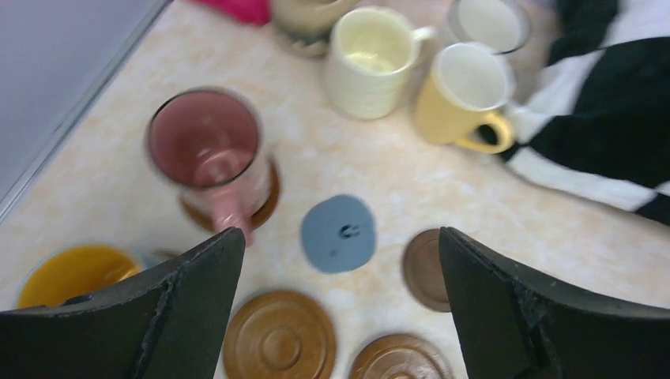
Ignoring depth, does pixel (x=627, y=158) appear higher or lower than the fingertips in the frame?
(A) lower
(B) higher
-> B
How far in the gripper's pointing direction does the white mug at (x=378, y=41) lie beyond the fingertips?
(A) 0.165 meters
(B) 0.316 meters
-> B
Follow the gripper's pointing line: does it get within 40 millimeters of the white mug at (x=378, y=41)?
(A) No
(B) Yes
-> A
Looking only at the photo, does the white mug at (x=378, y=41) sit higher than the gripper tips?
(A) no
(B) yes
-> B
